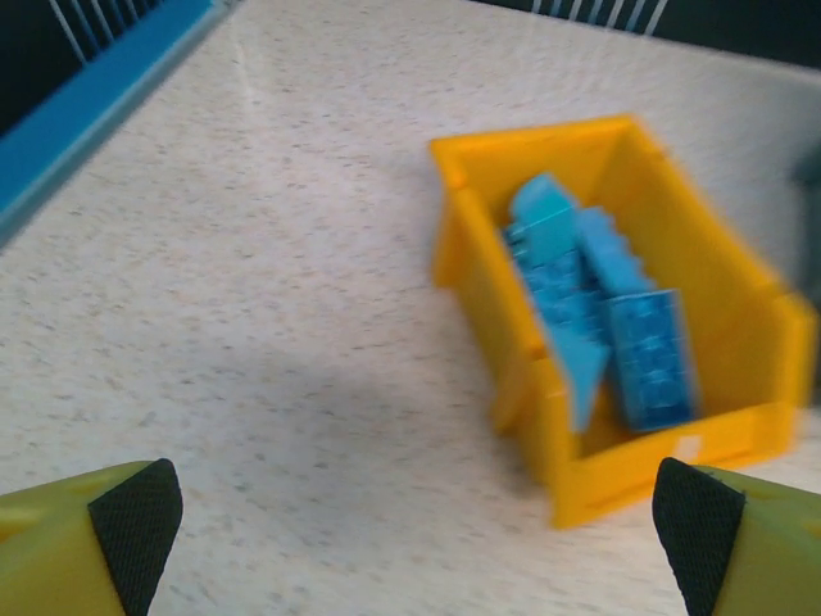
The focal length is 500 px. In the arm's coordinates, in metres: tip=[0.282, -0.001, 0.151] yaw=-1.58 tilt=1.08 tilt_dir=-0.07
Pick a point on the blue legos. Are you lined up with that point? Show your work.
Blue legos: pixel (603, 321)
Going straight down, the gripper lands at: (381, 579)
Error right in the picture ≈ 0.107 m
Error up in the picture ≈ 0.116 m
Picture right, in the arm's axes = (cos(yaw), sin(yaw)) = (cos(-1.58), sin(-1.58)) = (-0.009, -1.000)
Picture up, in the arm's axes = (-sin(yaw), cos(yaw)) = (1.000, -0.009)
Move = error right * picture right + error up * picture up = 0.107 * (-0.009, -1.000) + 0.116 * (1.000, -0.009) = (0.115, -0.108) m
Target = tip + move = (0.282, -0.001) + (0.115, -0.108) = (0.397, -0.109) m
Distance to move = sqrt(0.115^2 + (-0.108)^2) = 0.158 m
Lined up (within 0.02 m)? 0.158 >= 0.02, so no
